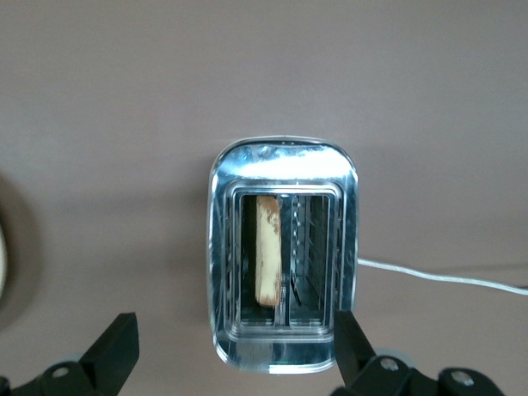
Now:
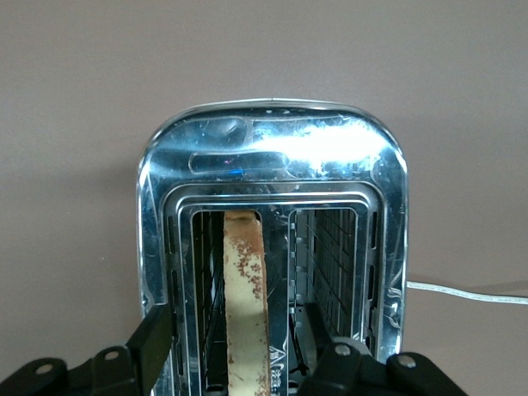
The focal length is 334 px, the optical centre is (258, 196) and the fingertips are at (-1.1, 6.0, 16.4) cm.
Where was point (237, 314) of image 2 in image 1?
[265, 242]
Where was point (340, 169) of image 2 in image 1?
[320, 174]
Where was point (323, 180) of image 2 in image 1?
[311, 180]
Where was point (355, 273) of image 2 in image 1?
[328, 231]
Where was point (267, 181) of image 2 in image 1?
[281, 179]
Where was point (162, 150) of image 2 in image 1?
[227, 161]
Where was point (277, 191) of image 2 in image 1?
[286, 184]
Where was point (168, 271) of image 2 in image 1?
[225, 228]
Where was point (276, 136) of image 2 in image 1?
[286, 155]
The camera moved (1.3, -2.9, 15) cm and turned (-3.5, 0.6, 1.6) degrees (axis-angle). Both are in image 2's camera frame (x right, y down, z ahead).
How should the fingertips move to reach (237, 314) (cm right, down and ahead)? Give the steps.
Match in image 1: (265, 242)
Lens distortion: small
With the camera's turn undone = (265, 242) rotated by (3.5, -0.6, -1.6) degrees = (262, 221)
Parallax in y = 221 - 314 = -93 px
Pixels from centre = 221 - 196 = 25 px
Depth = (focal length × move down - pixels from centre × move ahead) / parallax = (334 × (-2.9) - 25 × 15) / (-93) = (-968.6 - 375) / (-93) = -1343.6 / (-93) = 14.4 cm
Right of the camera = (x - centre x) × depth / focal length = (237 - 258) × 14.4 / 334 = -0.9 cm
Down from the camera = (y - centre y) × depth / focal length = (314 - 196) × 14.4 / 334 = 5.1 cm
From the fingertips = (right, down, depth) - fingertips = (-0.9, 5.1, 14.4) - (-1.1, 6.0, 16.4) = (0.2, -0.9, -2.0) cm
Between the fingers? maybe
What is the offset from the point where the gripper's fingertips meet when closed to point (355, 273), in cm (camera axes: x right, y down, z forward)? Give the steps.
Match in image 1: (328, 231)
Lens distortion: small
With the camera's turn undone = (328, 231) rotated by (3.5, -0.6, -1.6) degrees = (325, 209)
Parallax in y = 209 - 273 = -64 px
Pixels from centre = 209 - 196 = 13 px
Depth = (focal length × move down - pixels from centre × move ahead) / parallax = (334 × (-2.9) - 13 × 15) / (-64) = (-968.6 - 195) / (-64) = -1163.6 / (-64) = 18.2 cm
Right of the camera = (x - centre x) × depth / focal length = (355 - 258) × 18.2 / 334 = 5.3 cm
Down from the camera = (y - centre y) × depth / focal length = (273 - 196) × 18.2 / 334 = 4.2 cm
From the fingertips = (right, down, depth) - fingertips = (5.3, 4.2, 18.2) - (-1.1, 6.0, 16.4) = (6.4, -1.8, 1.8) cm
Between the fingers? no
